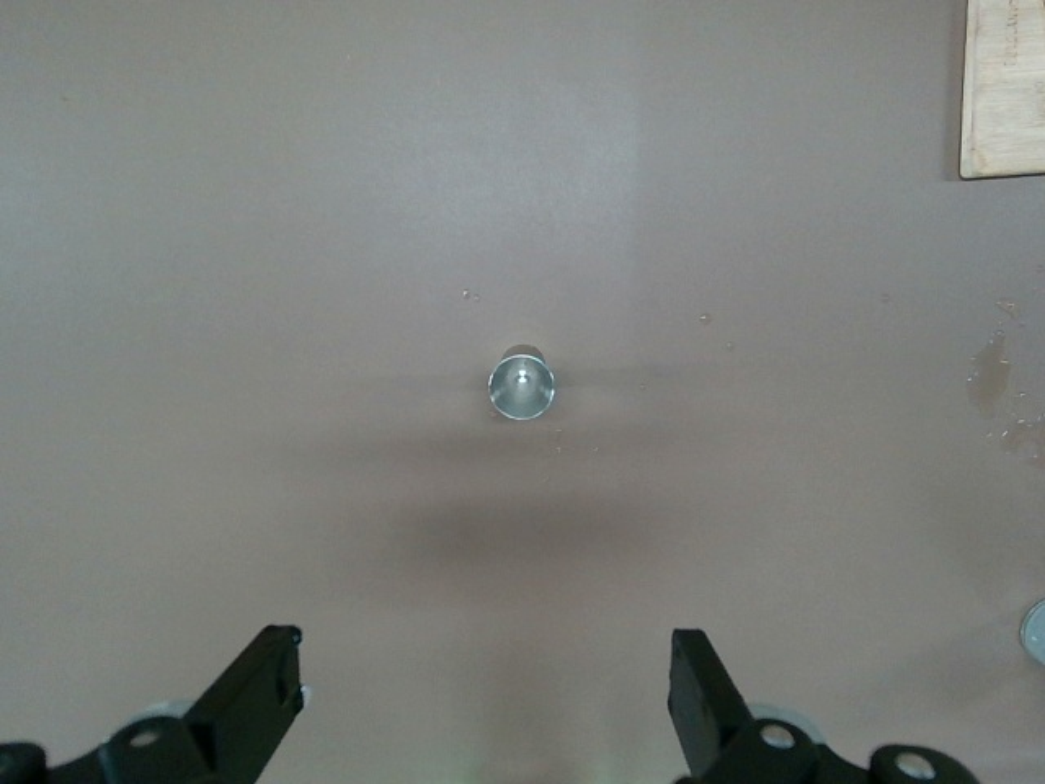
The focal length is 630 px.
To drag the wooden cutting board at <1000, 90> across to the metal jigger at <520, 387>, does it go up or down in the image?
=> down
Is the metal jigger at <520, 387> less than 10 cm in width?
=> Yes
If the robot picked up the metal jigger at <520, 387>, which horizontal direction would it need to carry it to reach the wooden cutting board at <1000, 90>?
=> right
